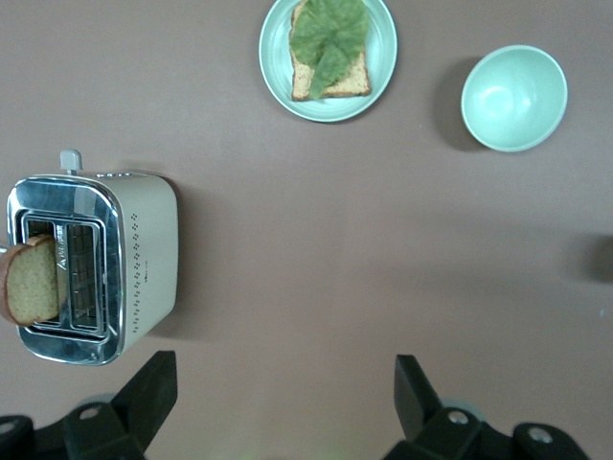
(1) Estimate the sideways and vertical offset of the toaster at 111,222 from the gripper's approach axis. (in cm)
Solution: The gripper should go 23.0 centimeters to the left and 5.1 centimeters up.
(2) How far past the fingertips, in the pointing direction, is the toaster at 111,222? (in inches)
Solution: Roughly 11.4 inches ahead of the tips.
